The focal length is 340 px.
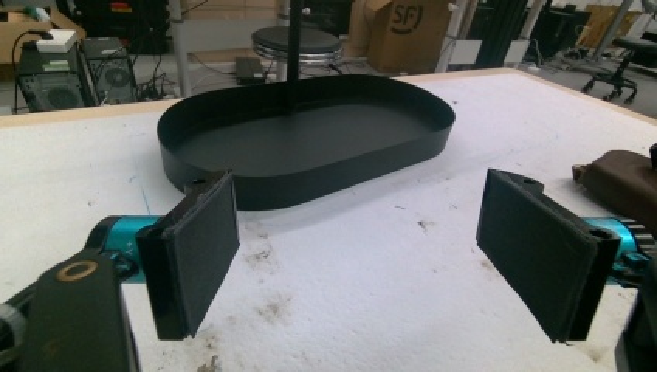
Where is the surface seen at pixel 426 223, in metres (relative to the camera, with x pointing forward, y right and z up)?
(0.251, 0.073, -0.028)

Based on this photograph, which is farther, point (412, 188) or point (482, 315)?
point (412, 188)

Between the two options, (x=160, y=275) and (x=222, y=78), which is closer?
(x=160, y=275)

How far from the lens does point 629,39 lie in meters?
2.832

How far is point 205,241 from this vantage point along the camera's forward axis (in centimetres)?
8.1

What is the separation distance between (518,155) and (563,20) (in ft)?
13.282

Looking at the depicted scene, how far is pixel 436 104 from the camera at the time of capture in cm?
38.3

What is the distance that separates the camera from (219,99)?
32.6 cm

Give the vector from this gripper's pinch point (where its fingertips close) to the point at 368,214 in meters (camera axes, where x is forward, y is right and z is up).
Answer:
(0.139, 0.020, -0.014)

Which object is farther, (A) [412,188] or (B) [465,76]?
(B) [465,76]

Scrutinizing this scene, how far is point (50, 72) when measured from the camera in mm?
1090

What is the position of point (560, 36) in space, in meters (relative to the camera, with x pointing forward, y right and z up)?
(3.494, 2.424, 1.570)

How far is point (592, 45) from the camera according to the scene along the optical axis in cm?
354.9

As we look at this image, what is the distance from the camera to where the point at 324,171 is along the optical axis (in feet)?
0.817

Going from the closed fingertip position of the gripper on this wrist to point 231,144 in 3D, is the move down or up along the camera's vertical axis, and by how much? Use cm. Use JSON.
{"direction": "up", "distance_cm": 4.5}

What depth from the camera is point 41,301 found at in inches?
2.11

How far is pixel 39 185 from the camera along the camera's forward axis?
0.785 ft

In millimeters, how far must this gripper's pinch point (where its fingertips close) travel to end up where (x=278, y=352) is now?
94

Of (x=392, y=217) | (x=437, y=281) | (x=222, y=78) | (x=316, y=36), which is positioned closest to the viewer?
(x=437, y=281)

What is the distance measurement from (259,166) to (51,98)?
1.244 meters

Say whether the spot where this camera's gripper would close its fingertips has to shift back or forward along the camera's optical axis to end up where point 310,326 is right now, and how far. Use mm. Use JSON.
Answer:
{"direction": "forward", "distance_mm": 61}

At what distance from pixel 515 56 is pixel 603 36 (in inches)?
83.22

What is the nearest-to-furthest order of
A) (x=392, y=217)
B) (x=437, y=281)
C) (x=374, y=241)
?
(x=437, y=281), (x=374, y=241), (x=392, y=217)

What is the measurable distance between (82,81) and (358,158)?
4.458 ft

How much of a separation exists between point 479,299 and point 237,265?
0.146 metres

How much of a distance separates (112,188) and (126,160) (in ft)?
0.125

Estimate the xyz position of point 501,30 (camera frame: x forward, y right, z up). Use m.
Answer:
(1.261, 0.651, 0.589)
